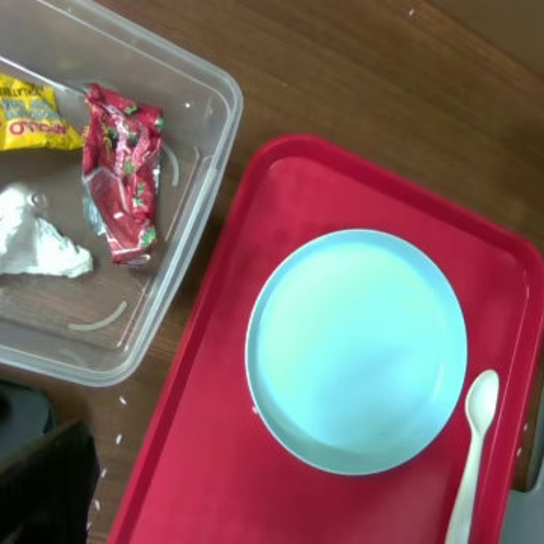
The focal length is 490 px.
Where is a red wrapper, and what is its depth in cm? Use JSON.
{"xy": [123, 130], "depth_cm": 32.9}
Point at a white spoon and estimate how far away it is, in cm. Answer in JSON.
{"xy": [482, 392], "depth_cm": 42.4}
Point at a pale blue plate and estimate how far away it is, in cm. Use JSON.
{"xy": [355, 334], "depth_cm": 39.4}
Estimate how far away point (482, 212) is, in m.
0.46
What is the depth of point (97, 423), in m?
0.32
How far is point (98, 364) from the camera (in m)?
0.31
